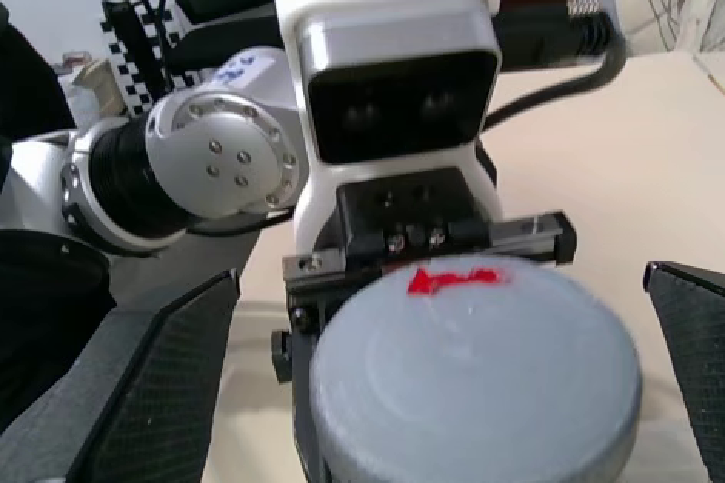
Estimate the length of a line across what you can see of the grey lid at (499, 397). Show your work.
Actual span ≈ 4.1 cm
Edge pixels: (311, 397), (639, 397)
Span in the image = 639 − 311 = 328 px
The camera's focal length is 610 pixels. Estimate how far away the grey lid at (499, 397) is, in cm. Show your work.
Distance = focal length × actual span ÷ span in the image = 610 × 4.1 ÷ 328 = 7.6 cm
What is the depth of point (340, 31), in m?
0.12
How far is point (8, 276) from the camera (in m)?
0.28
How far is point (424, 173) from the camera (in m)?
0.16
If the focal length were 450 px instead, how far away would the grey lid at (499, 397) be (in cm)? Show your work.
Distance = focal length × actual span ÷ span in the image = 450 × 4.1 ÷ 328 = 5.6 cm
